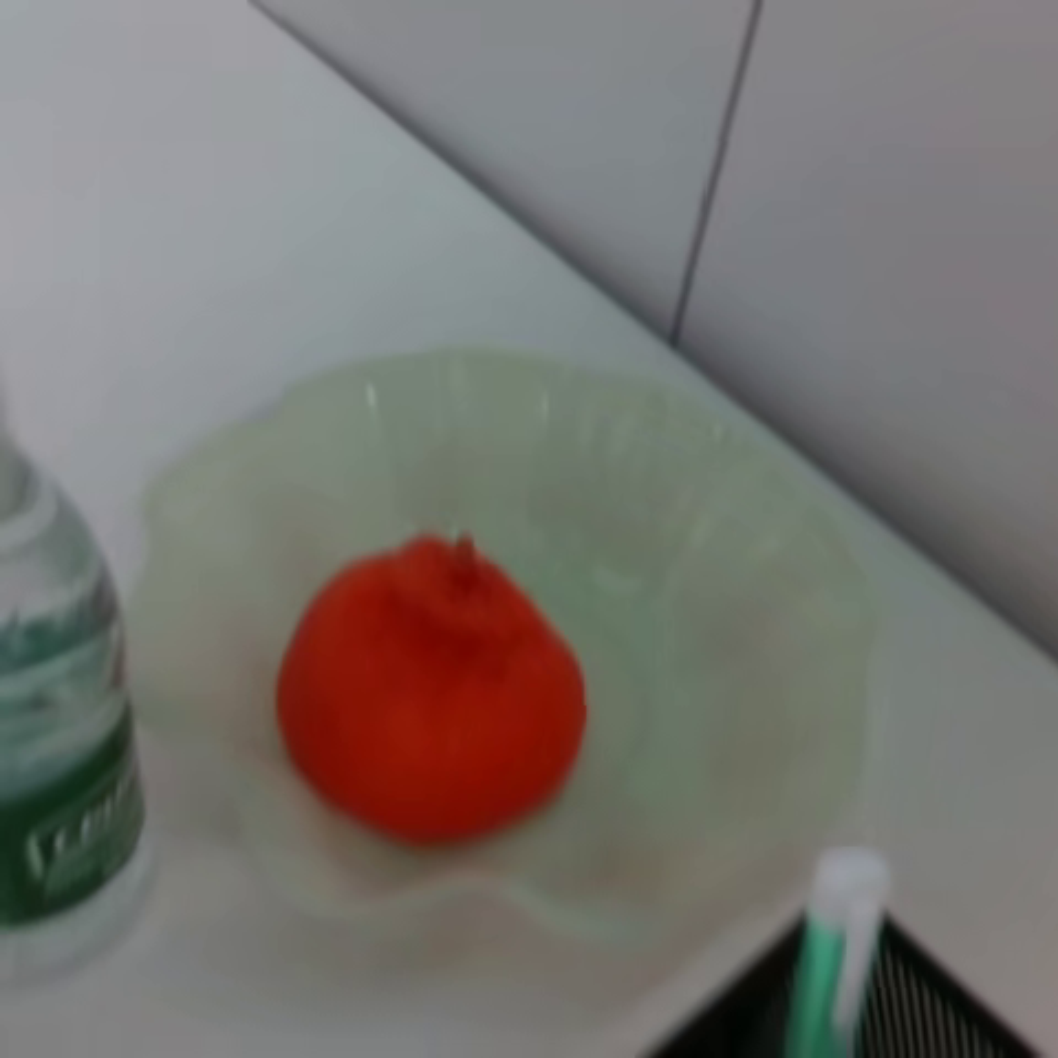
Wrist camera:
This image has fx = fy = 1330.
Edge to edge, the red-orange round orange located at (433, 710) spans 0.085m.
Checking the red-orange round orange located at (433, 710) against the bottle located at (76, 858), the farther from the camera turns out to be the red-orange round orange.
